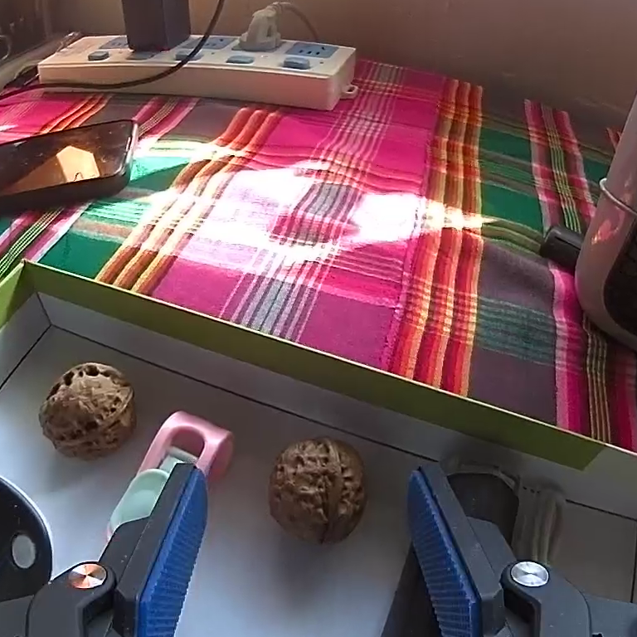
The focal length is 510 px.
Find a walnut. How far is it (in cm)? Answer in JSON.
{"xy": [317, 491], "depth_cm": 12.8}
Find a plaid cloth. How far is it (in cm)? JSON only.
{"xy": [323, 224], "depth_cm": 22.8}
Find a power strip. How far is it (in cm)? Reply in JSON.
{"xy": [199, 70], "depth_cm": 31.1}
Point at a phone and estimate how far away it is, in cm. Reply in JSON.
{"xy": [17, 174], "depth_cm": 24.6}
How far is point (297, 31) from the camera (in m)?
0.36
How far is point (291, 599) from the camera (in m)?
0.13
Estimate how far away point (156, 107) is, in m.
0.32
